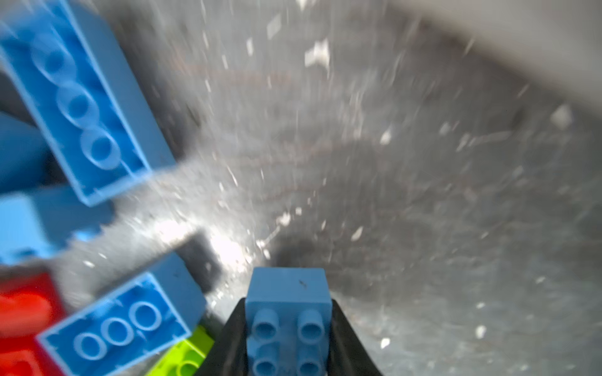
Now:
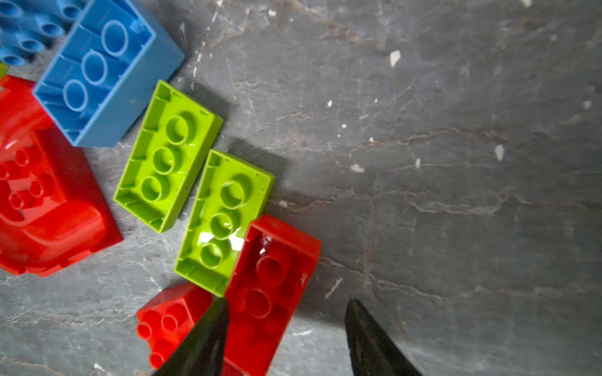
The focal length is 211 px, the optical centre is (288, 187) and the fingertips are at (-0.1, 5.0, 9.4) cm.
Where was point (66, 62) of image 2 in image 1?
[84, 321]
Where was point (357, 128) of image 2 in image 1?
out of view
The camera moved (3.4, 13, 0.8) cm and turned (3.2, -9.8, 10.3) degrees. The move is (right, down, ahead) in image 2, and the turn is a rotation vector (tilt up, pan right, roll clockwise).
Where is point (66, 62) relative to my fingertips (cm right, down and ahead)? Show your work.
Match in image 1: (84, 321)
Lens distortion: small
Corrected for the turn = (84, 321) rotated by (-3.2, 9.8, -10.3) degrees = (162, 349)
Parallax in y = 349 - 62 = 287 px
Pixels from centre = 349 - 187 = 162 px
Depth = (focal length · move down - pixels from centre · move ahead) / parallax = (211 · 13 - 162 · 0.8) / 287 = (2743 - 129.6) / 287 = 2613.4 / 287 = 9.1 cm
Right of the camera ≈ -9.5 cm
Down from the camera ≈ -5.1 cm
Offset = (right, down, depth) - fingertips = (-9.5, -5.1, 9.1) - (-0.1, 5.0, 9.4) = (-9.4, -10.1, -0.3) cm
Between the fingers? no
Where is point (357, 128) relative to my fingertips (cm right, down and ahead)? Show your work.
Match in image 1: out of view, so can't triangulate
Depth by eye ≈ 9.9 cm
Right of the camera ≈ 3.3 cm
Down from the camera ≈ -2.6 cm
Offset = (right, down, depth) - fingertips = (3.3, -2.6, 9.9) - (-0.1, 5.0, 9.4) = (3.4, -7.6, 0.5) cm
Between the fingers? no
